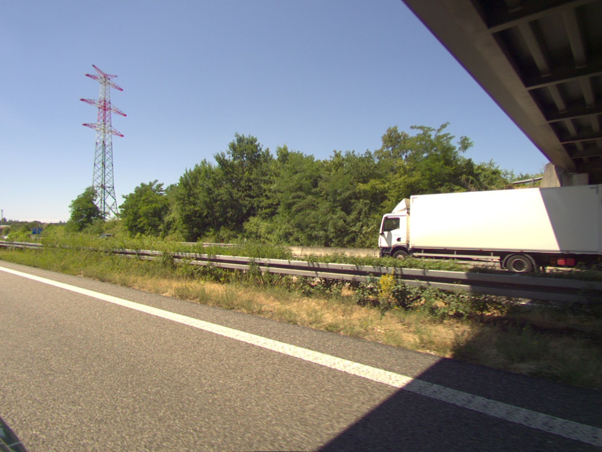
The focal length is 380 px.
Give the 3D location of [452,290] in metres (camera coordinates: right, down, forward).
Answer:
(2.41, 1.00, 6.13)

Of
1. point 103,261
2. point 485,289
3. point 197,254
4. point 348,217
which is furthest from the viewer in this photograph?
point 348,217

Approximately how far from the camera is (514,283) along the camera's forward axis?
18.0ft

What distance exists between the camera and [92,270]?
37.9 feet

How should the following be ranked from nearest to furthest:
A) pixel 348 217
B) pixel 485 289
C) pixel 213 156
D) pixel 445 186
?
pixel 485 289 < pixel 445 186 < pixel 348 217 < pixel 213 156

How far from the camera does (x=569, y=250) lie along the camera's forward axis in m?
14.8

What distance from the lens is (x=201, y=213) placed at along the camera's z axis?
160 feet

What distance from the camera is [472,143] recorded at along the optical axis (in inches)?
1309

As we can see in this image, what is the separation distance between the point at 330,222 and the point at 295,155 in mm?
16674

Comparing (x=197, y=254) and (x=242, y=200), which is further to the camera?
(x=242, y=200)

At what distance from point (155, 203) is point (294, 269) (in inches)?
2172

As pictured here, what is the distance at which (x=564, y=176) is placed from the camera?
23998mm

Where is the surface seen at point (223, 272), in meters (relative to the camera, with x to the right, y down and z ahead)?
(-1.96, 1.13, 9.39)

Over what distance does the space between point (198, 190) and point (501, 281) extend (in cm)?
4488

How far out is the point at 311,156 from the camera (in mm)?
40852

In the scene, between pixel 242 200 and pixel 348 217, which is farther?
pixel 242 200

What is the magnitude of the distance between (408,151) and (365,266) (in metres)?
31.2

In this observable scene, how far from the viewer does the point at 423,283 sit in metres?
6.23

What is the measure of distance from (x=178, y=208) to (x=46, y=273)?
45.2 meters

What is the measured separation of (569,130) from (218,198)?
38.4 m

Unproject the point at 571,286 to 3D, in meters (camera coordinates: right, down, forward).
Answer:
(3.53, 0.76, 5.11)

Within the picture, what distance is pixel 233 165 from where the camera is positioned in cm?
4601

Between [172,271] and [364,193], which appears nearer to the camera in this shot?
[172,271]
